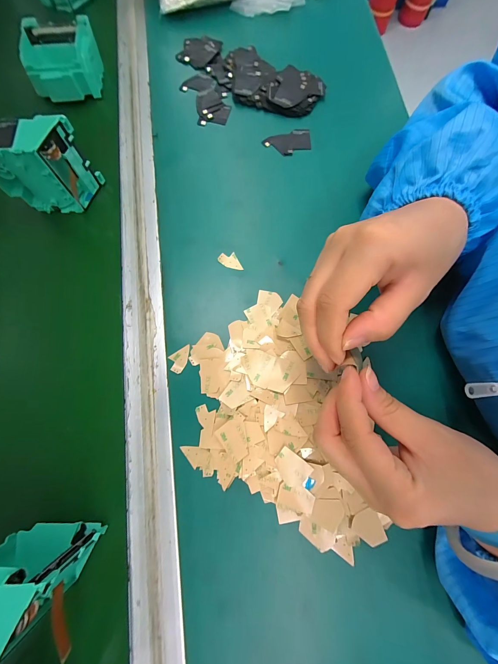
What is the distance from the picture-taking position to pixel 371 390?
0.533ft

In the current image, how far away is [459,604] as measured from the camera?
0.182 m

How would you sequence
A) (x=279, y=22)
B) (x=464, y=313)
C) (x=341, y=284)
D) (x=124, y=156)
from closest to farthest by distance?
(x=341, y=284) < (x=464, y=313) < (x=124, y=156) < (x=279, y=22)

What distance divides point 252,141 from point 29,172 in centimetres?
22.3

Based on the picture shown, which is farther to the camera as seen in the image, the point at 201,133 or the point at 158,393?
the point at 201,133

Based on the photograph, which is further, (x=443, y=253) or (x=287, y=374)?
(x=287, y=374)

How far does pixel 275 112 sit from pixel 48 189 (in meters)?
0.259

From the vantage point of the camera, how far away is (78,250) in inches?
13.20

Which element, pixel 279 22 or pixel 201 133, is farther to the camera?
pixel 279 22

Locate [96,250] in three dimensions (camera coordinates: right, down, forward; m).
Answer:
(-0.194, -0.102, 0.344)

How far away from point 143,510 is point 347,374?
192 millimetres

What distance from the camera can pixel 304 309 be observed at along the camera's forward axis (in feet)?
0.550

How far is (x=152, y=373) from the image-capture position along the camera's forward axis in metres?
0.244

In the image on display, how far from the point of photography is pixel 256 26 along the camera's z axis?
354mm

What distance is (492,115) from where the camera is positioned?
0.568ft

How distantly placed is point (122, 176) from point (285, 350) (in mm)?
260

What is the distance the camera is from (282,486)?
0.216 meters

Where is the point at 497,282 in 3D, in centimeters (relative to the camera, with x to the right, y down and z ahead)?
(17.5, -3.4, 19.3)

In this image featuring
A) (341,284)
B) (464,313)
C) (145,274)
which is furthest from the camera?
(145,274)

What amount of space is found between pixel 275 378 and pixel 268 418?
0.033 metres

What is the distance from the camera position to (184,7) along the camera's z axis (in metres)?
0.342

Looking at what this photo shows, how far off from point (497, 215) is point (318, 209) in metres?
0.152

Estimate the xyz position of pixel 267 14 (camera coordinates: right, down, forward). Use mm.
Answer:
(23, -405, 347)
